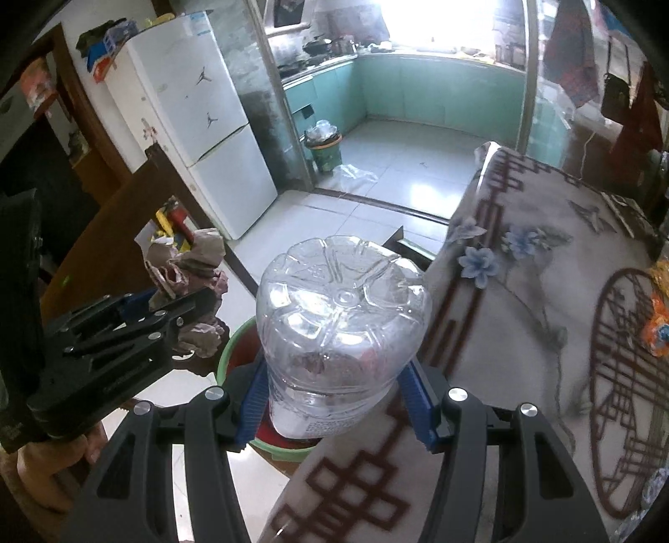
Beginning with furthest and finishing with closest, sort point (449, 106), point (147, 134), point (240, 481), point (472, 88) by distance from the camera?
point (449, 106) → point (472, 88) → point (147, 134) → point (240, 481)

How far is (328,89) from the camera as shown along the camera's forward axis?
1697mm

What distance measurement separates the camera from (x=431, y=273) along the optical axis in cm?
32.0

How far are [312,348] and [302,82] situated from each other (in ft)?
6.398

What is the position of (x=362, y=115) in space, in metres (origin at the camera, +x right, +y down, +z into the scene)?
(0.287, -1.733, 2.279)

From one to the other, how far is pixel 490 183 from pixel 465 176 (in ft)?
4.787

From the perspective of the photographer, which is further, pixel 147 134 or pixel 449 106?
pixel 449 106

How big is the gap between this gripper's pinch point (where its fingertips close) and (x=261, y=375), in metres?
0.046

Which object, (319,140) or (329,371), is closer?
(329,371)

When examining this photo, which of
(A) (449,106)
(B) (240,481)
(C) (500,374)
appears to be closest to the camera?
(C) (500,374)

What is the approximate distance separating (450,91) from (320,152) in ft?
4.559

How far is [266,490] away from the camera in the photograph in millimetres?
736

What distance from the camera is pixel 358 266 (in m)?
0.108

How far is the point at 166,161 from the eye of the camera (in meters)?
0.326

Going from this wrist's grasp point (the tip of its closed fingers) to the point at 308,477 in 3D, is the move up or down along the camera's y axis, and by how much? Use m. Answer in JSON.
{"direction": "down", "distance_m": 0.164}

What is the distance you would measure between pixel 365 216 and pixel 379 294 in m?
1.442

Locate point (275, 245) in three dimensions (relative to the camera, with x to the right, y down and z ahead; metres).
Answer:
(-0.355, -0.213, 1.487)

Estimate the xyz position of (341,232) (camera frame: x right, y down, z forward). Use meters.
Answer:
(0.034, -0.273, 1.433)

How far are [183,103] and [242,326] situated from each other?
1220 millimetres

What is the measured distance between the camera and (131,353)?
0.080m

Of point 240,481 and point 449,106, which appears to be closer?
point 240,481

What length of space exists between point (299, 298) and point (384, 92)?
9.009ft

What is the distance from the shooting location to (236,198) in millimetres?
1449

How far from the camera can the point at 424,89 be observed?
1.786 metres

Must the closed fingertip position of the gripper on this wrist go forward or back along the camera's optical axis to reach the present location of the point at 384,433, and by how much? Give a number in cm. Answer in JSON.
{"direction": "forward", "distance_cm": 8.5}

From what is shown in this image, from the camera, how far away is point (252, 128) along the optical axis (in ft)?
4.811

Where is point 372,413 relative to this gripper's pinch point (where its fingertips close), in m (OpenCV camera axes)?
(0.036, 0.094, 0.098)
